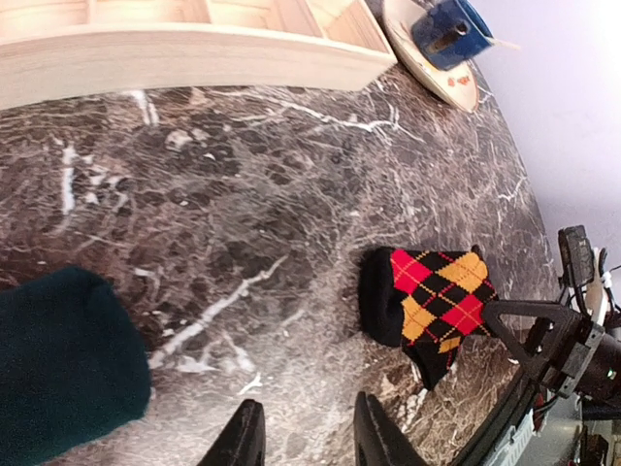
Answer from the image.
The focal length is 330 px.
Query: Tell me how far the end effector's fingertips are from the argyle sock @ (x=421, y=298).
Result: 18 centimetres
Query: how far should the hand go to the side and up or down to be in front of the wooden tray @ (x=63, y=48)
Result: Left 12 centimetres, then up 12 centimetres
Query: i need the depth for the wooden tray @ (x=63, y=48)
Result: 12 centimetres
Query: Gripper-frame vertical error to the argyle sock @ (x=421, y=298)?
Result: Down 6 centimetres
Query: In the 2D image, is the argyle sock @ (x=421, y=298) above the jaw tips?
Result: Yes
